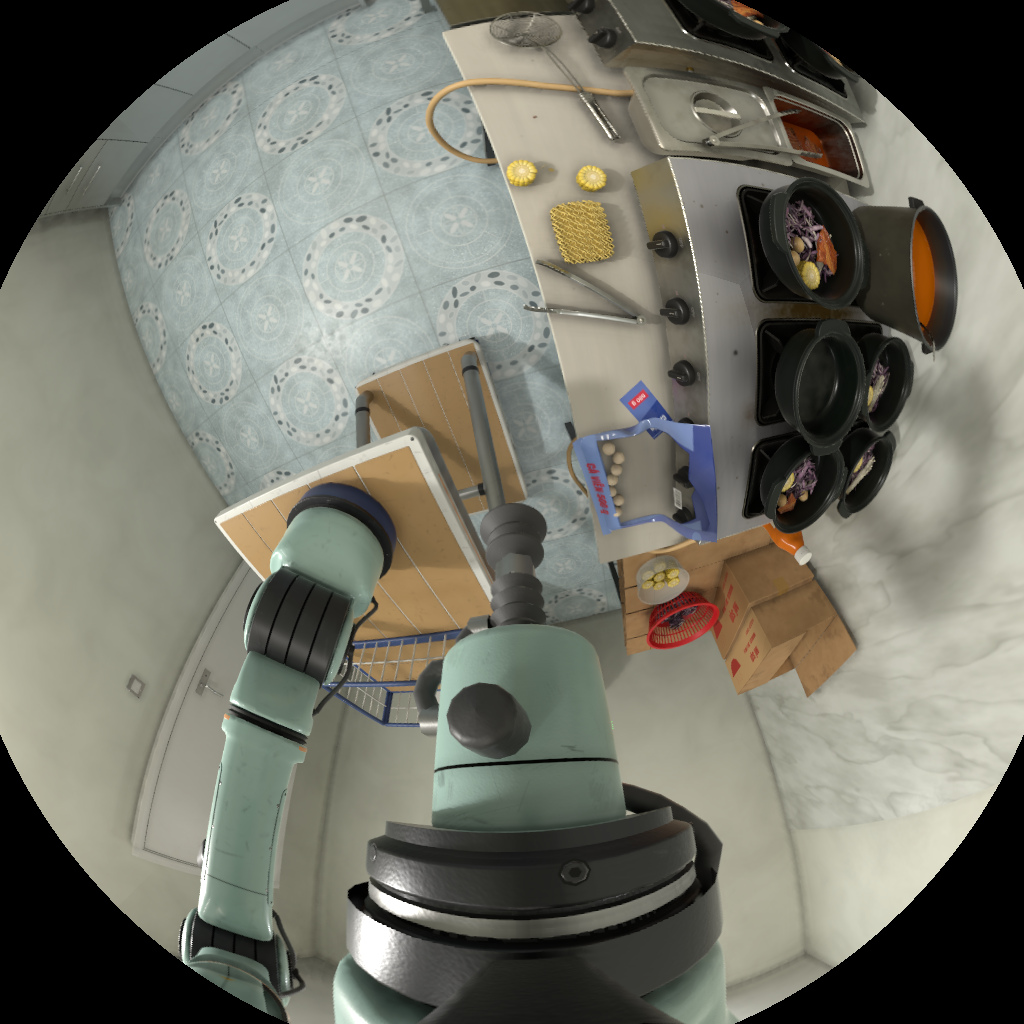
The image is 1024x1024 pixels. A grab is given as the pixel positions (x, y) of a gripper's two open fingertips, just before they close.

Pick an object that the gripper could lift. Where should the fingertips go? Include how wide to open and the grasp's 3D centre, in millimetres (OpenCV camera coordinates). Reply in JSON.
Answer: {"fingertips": [[573, 170], [605, 191]], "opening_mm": 61, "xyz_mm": [118, -502, 323]}

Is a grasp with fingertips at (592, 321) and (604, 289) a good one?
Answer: Yes

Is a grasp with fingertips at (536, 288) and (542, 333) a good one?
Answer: No

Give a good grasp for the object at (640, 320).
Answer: [[588, 323], [602, 284]]

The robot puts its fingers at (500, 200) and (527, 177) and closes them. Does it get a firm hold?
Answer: No

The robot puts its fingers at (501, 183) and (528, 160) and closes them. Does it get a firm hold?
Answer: Yes

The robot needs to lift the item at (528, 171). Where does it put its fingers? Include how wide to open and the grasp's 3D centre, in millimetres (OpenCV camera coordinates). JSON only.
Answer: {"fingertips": [[500, 172], [541, 178]], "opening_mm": 62, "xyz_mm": [14, -500, 321]}

